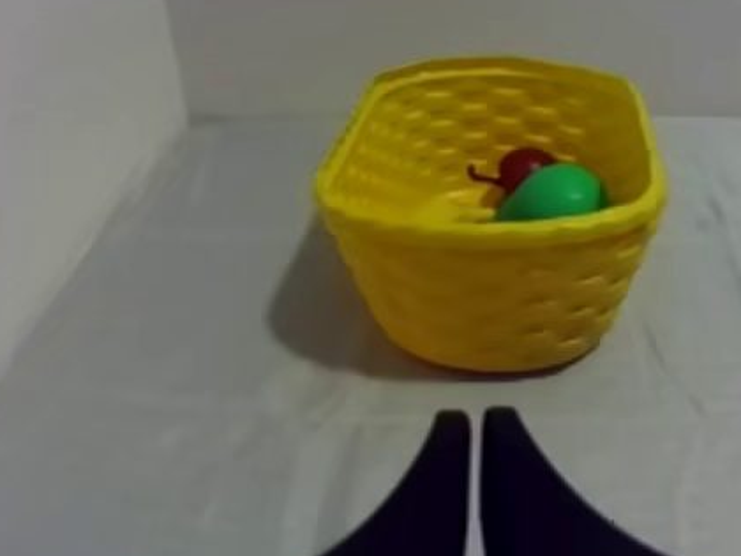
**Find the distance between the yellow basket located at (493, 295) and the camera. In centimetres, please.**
About 33.7 centimetres.

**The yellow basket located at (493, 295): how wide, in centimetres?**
About 16.8 centimetres.

